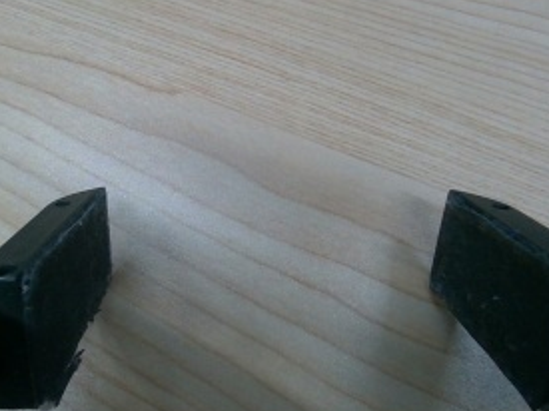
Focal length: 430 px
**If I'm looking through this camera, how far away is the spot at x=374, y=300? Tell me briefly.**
About 10.5cm.

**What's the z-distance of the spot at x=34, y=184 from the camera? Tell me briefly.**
10.9cm.

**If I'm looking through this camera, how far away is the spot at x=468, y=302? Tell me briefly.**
8.5cm, roughly.

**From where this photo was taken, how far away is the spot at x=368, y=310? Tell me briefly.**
I'd say 10.4cm.

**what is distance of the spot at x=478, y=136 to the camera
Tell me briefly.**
Roughly 12.9cm.

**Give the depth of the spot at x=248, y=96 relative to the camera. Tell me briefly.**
The depth is 12.8cm.

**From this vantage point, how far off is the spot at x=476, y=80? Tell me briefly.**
It's about 13.8cm away.

